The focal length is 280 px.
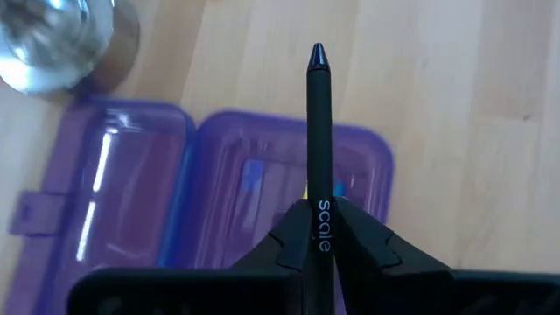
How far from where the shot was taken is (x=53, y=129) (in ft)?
0.88

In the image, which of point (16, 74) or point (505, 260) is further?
point (16, 74)

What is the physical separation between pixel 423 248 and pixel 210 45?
243mm

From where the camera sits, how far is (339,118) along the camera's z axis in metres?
0.23

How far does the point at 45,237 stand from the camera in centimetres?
24.5

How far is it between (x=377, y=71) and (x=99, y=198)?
26.3cm

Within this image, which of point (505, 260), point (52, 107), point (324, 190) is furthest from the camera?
point (52, 107)

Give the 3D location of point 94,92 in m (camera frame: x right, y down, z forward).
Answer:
(-0.173, -0.063, 0.258)

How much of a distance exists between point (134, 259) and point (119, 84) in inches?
6.32

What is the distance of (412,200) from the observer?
0.21 metres

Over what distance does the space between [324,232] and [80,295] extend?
2.69 inches

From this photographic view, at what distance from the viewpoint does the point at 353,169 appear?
0.22 m

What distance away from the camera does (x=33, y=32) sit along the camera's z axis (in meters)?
0.23

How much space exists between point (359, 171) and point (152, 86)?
7.83 inches

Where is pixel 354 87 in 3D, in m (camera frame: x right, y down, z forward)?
(0.059, -0.060, 0.230)

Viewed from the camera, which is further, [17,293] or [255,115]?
[17,293]

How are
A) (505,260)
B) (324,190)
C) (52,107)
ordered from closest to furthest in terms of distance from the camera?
(324,190), (505,260), (52,107)

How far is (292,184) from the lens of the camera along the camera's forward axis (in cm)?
22.5

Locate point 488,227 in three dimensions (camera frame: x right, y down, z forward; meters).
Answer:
(0.146, 0.047, 0.199)

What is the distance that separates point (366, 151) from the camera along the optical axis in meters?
0.21

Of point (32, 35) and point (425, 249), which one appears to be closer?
point (425, 249)

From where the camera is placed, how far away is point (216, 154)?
9.19 inches

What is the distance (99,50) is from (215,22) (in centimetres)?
10.2
